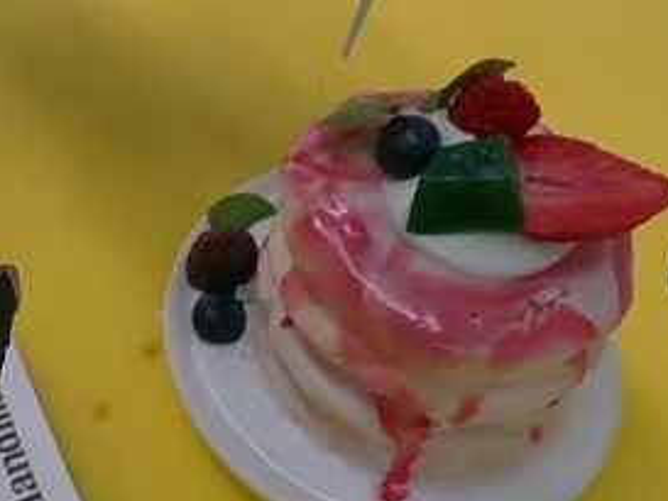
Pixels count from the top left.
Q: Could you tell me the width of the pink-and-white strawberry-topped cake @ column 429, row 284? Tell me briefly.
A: 3.3 in or so.
